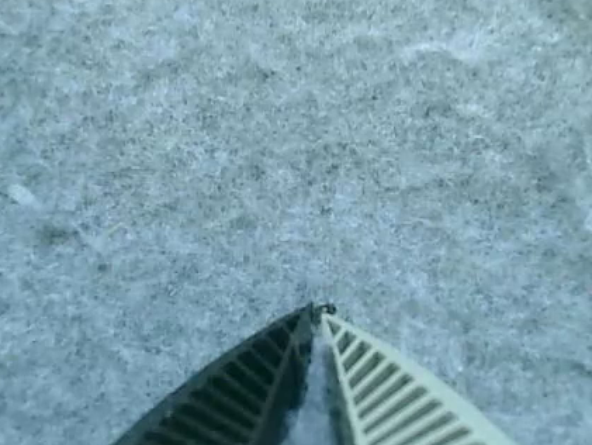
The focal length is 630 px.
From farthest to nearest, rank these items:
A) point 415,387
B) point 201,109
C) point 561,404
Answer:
1. point 201,109
2. point 561,404
3. point 415,387

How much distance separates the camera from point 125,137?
0.489 ft

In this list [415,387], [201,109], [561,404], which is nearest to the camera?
[415,387]

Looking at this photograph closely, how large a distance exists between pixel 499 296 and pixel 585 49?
5.5cm

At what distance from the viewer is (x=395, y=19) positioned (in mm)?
140

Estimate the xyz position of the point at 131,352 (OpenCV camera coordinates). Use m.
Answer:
(-0.036, 0.029, 0.144)

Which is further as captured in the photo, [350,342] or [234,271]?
[234,271]

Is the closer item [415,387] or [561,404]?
[415,387]

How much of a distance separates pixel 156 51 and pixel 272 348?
3.02 inches

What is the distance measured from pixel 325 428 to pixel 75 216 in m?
0.074

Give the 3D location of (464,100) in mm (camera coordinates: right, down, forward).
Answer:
(36, -26, 135)

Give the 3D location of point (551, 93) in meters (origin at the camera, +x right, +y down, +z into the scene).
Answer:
(0.054, -0.027, 0.132)

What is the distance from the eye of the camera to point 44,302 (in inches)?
5.85

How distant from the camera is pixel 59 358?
0.147m

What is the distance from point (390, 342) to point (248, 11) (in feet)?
0.265

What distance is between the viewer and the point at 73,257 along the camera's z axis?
14.8 centimetres

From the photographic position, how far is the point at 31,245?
0.494ft

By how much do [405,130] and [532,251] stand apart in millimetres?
37

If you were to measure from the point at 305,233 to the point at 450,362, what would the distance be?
0.041 metres

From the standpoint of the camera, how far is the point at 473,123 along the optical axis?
13.5cm

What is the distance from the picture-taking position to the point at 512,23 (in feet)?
0.443

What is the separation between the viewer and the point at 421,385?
9.9 cm

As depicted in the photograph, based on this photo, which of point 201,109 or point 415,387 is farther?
point 201,109
